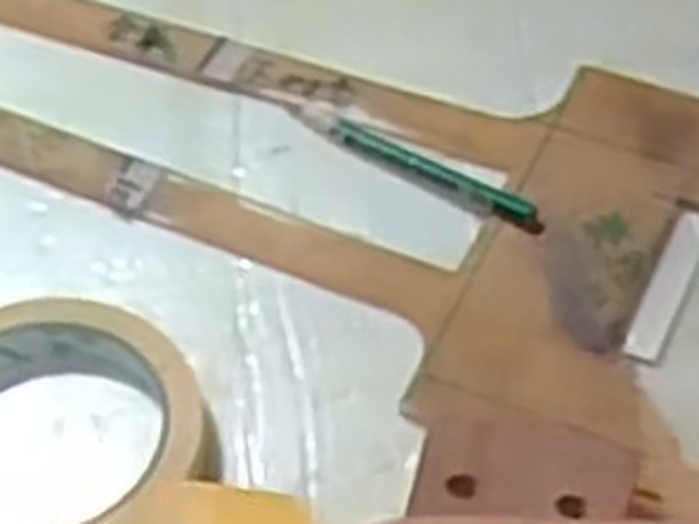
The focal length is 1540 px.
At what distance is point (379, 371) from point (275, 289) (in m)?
0.050

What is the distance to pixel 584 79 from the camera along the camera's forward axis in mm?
572

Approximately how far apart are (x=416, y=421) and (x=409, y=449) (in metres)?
0.010

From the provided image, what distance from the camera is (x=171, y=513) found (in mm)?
310

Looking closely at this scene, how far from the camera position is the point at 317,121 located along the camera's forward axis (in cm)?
57.5

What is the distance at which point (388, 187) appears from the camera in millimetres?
559

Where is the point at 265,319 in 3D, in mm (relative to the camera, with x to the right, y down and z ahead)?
(-28, 20, 521)

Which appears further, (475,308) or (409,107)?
(409,107)

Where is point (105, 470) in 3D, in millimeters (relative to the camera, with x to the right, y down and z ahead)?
(-82, 70, 521)

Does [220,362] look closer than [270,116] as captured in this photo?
Yes

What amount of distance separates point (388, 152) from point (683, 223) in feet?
0.358

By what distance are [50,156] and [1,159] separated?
20 millimetres

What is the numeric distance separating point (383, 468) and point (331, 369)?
0.039 m

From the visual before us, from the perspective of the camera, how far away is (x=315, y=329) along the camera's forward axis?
0.516 metres

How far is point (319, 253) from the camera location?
53.6 cm

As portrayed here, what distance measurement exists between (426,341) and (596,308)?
58 mm

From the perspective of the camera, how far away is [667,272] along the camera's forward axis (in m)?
0.521

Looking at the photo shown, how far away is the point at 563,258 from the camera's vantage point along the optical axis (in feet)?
1.722

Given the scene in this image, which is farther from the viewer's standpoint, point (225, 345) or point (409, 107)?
point (409, 107)

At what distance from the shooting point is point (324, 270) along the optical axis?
1.748 ft

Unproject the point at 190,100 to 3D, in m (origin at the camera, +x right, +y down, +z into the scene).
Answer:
(-0.060, -0.061, 0.593)
